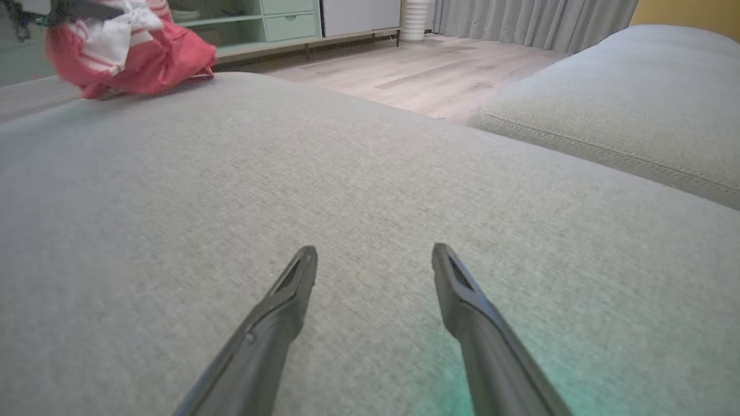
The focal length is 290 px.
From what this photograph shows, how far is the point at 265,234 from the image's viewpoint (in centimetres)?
14.4

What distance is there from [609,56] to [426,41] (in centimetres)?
277.7

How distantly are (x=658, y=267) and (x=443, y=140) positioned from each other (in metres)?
0.160

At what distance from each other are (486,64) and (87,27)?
97.61 inches

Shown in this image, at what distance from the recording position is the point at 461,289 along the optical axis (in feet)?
0.273

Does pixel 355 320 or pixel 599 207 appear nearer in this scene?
pixel 355 320

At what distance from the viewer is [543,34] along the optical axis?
2722 mm

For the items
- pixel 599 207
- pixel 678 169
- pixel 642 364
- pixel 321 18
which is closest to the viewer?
pixel 642 364

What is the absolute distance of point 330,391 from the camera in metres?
0.090

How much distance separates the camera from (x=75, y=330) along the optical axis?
0.110 m

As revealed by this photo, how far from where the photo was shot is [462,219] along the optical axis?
151 millimetres

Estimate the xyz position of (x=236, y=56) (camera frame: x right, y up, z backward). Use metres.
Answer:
(-0.889, 1.160, -1.858)

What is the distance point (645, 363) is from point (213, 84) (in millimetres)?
480

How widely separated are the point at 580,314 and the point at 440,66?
7.792 ft

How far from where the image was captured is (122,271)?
5.15 inches

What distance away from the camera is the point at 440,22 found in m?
3.263

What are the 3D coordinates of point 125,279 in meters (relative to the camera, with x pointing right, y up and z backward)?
(-0.112, -0.022, -0.127)

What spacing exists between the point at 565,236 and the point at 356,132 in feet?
0.569

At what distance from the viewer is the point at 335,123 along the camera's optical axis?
0.262 meters

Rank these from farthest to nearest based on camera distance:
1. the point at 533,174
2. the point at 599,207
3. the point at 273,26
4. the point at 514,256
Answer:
the point at 273,26, the point at 533,174, the point at 599,207, the point at 514,256

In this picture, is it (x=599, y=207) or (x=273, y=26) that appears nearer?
(x=599, y=207)

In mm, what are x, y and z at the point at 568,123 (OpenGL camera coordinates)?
(268, 145, -379)

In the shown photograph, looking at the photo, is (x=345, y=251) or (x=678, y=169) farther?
(x=678, y=169)
